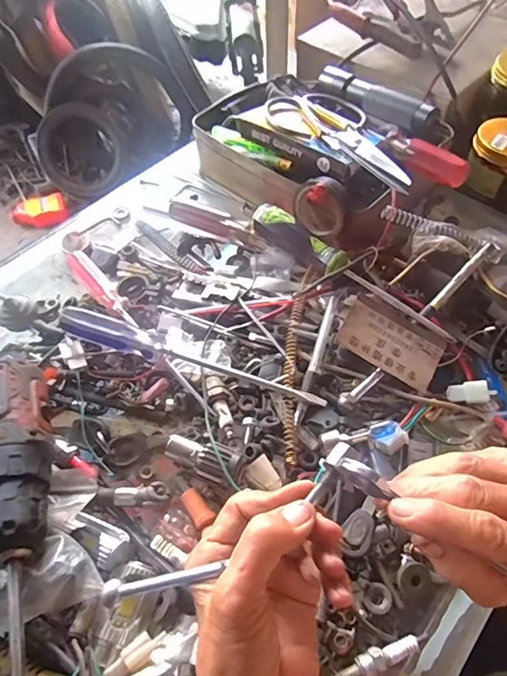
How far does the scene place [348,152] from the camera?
1.497 feet

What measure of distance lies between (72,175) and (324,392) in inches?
82.77

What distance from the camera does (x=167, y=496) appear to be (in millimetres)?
335

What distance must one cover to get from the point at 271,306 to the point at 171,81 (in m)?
2.17

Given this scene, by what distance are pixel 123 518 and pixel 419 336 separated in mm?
283

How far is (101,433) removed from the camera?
0.36 m

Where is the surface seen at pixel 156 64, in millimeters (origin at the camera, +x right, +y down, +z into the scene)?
(-422, -1206, 2165)

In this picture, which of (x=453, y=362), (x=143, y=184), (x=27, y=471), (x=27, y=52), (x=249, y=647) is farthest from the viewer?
(x=27, y=52)

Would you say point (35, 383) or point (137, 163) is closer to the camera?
point (35, 383)

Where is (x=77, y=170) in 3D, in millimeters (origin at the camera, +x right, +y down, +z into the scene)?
(-773, -736, 2156)

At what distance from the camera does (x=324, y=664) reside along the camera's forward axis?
27.2cm

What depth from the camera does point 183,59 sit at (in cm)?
205.3

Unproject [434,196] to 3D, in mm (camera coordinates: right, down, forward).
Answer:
(213, -165, 539)

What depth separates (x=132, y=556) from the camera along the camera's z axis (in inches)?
12.60

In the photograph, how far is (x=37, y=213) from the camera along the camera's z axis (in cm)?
205.0

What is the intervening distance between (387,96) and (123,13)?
202.2 centimetres

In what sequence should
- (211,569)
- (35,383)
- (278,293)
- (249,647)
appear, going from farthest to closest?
(278,293), (35,383), (211,569), (249,647)

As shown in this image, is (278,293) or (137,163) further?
(137,163)

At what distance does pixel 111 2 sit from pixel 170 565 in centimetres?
239.1

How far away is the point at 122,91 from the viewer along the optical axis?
7.433ft

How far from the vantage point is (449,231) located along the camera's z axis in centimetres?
43.6

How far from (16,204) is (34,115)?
537 mm
